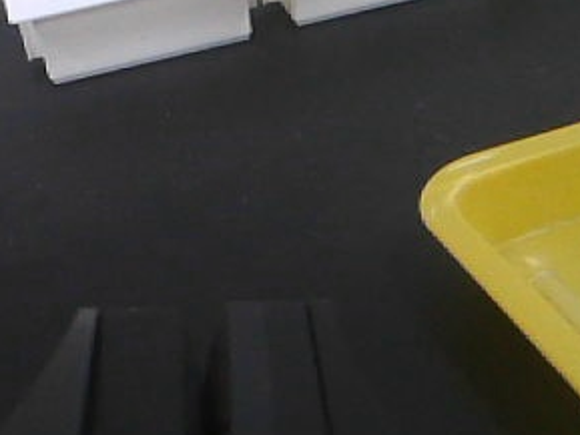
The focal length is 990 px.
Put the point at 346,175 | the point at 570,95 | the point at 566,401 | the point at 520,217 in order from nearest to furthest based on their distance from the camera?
the point at 566,401 < the point at 520,217 < the point at 346,175 < the point at 570,95

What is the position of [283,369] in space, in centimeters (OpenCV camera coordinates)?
(-0.1, 1.5, 10.2)

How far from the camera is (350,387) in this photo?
0.102 m

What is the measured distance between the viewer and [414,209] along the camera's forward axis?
0.440 m

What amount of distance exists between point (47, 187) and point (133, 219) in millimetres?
65

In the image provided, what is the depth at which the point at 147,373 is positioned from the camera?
0.339ft

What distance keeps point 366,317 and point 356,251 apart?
0.141ft

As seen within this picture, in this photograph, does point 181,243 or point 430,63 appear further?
point 430,63

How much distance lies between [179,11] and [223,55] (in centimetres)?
3.9

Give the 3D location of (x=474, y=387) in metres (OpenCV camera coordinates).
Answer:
(0.062, 0.057, 0.348)

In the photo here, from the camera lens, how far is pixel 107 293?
1.379ft

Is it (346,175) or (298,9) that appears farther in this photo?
(298,9)

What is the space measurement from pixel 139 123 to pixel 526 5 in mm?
246

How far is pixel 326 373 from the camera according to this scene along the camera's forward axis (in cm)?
10.3

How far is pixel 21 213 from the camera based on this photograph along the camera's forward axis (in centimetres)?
48.6

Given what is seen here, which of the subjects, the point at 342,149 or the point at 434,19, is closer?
the point at 342,149

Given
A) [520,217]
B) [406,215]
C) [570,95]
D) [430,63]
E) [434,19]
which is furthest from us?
[434,19]

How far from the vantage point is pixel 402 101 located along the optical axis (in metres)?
0.528

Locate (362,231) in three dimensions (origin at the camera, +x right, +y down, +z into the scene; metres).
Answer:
(0.031, 0.006, 0.432)

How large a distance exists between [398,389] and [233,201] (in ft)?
0.486

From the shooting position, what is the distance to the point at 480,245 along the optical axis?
0.357 metres

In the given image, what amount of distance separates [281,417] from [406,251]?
323 mm

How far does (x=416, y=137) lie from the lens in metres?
0.493
